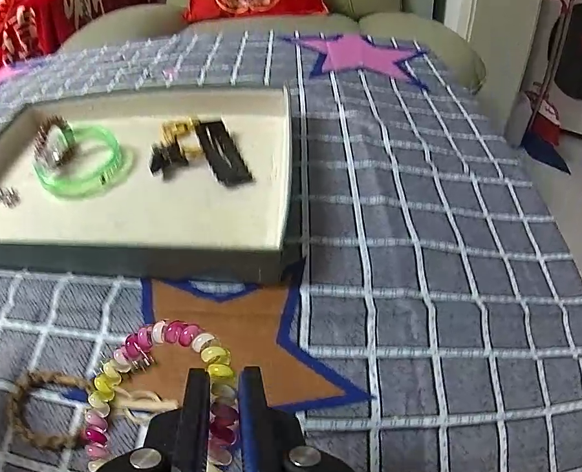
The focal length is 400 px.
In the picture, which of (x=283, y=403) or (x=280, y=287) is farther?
(x=280, y=287)

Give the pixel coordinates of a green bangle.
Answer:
[85, 160]

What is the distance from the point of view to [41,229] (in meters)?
0.26

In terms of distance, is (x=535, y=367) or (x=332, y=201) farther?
(x=332, y=201)

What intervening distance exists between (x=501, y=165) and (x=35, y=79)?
63.6 centimetres

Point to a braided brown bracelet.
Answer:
(44,408)

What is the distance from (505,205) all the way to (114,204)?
1.069ft

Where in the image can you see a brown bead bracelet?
[50,139]

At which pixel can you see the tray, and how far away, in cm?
(107,254), 22.0 cm

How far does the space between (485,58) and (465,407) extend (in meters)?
1.30

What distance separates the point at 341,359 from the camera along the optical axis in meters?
0.21

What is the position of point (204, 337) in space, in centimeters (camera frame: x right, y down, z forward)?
(-2.9, 3.4, 12.9)

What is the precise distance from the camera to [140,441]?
0.555ft

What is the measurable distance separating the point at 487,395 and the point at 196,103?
13.60 inches

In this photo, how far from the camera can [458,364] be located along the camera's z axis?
20.9 cm

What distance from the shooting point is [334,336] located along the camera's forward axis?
219mm

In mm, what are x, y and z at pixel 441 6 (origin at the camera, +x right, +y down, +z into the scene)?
(566, -815, 1172)

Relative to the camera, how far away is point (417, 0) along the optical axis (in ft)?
3.77

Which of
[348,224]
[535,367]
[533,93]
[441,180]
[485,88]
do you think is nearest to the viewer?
[535,367]

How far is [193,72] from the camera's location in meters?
0.46

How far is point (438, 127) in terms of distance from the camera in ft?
1.30
